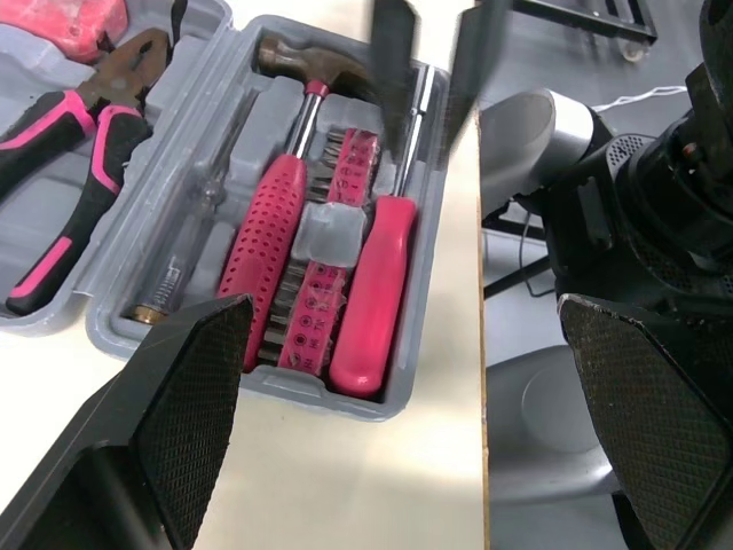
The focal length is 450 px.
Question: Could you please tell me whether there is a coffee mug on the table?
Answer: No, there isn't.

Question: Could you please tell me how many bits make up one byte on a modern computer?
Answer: Eight bits.

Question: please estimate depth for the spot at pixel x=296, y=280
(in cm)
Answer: The spot at pixel x=296, y=280 sits about 18.7 centimetres away.

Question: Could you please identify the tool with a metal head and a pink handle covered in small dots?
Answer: It is a hammer.

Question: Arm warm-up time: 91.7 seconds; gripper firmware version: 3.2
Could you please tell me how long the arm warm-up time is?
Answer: The arm warm-up time is 91.7 seconds.

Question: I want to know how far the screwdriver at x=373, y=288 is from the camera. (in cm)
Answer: Roughly 18.1 centimetres from the viewpoint.

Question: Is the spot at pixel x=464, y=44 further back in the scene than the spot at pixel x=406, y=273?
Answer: Nope

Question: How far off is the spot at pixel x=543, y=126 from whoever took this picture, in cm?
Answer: 36.0 centimetres or so.

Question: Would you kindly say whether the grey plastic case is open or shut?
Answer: The grey plastic case is open.

